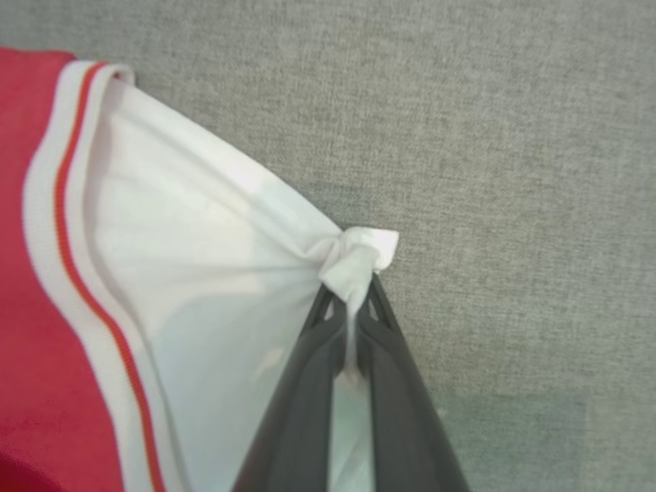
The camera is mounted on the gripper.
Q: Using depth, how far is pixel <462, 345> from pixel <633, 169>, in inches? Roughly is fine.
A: 3
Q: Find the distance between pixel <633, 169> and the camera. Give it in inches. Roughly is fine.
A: 4
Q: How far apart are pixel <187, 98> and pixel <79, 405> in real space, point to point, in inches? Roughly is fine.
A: 4
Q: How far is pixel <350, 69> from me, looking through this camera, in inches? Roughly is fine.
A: 4
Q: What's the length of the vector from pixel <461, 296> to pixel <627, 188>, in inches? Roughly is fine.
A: 3
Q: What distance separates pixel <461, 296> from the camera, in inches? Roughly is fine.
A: 4
